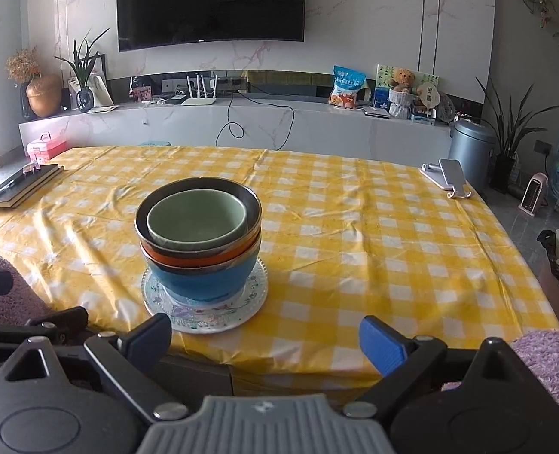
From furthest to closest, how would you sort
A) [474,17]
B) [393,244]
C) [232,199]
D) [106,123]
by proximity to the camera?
[106,123] → [474,17] → [393,244] → [232,199]

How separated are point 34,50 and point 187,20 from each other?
1.447 meters

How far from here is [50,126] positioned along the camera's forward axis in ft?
6.026

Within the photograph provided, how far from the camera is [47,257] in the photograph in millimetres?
393

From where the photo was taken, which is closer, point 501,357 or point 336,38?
point 501,357

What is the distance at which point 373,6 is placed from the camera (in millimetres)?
1457

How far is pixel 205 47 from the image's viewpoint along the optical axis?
1.714 meters

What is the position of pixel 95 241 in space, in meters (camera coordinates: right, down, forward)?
(-0.280, 0.019, 0.435)

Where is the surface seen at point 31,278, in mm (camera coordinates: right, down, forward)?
(-348, 69, 349)

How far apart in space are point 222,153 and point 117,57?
5.639 feet

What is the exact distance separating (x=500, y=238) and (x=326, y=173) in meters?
0.376

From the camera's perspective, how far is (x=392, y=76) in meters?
1.632

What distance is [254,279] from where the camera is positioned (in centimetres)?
36.0

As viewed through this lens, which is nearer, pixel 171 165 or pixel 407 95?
pixel 171 165

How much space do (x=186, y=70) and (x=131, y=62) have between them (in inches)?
16.44

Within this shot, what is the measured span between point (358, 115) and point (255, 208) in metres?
1.503

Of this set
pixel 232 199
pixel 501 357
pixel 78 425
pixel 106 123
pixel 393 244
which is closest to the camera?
pixel 78 425

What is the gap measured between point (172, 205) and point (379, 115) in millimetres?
1584

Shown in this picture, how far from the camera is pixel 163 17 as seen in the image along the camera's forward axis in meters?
1.542

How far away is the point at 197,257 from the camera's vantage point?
26.4 cm

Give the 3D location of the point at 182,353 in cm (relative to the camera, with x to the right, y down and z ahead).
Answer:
(-9.7, 12.6, 29.4)

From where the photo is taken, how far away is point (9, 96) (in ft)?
5.636

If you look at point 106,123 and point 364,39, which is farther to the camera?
point 106,123
